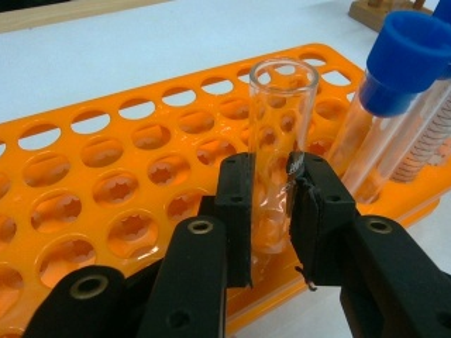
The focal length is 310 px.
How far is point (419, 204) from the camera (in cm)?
13.0
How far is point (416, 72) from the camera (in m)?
0.062
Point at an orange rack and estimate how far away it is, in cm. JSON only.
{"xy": [75, 180], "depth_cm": 12.5}
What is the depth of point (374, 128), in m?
0.081
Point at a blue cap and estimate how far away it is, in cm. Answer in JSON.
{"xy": [417, 45], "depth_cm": 6.0}
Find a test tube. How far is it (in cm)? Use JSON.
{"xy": [285, 79], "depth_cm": 6.9}
